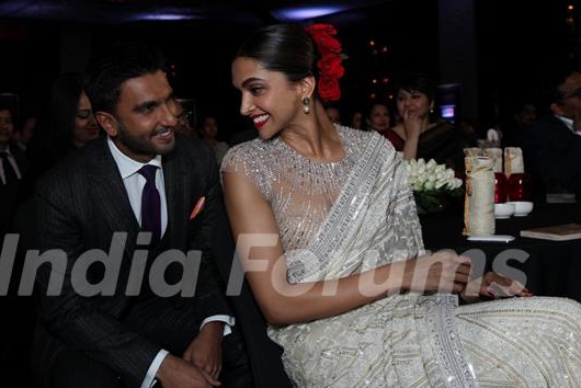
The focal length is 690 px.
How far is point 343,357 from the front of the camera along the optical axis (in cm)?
175

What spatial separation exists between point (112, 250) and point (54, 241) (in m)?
0.19

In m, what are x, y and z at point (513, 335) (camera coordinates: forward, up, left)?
(1.62, -0.33, -0.51)

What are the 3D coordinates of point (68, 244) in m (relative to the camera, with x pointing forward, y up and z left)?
(2.21, -0.17, 0.72)

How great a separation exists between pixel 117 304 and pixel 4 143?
11.5 feet

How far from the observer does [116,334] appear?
2124 mm

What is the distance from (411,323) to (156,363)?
0.82 metres

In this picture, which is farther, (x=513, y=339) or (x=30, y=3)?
(x=30, y=3)

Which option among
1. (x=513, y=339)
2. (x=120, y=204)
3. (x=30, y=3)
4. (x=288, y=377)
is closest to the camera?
(x=513, y=339)

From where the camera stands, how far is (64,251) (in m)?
2.19

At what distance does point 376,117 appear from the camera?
822 cm

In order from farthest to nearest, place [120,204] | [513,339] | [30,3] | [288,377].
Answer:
[30,3], [120,204], [288,377], [513,339]

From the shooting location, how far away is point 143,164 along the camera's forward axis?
2.40 metres

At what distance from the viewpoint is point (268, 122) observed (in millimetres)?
1989

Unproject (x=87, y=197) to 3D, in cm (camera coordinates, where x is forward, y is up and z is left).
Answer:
(224, -1, 67)

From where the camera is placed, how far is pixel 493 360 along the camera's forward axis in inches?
64.1

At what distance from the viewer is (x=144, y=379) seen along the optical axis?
2.08 m

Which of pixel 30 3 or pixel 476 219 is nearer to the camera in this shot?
pixel 476 219

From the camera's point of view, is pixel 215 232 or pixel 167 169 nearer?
pixel 215 232

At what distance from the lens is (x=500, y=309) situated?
1665 millimetres

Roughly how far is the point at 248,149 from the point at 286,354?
577 mm

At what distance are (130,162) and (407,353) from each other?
121 cm

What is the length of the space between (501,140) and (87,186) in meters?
8.23
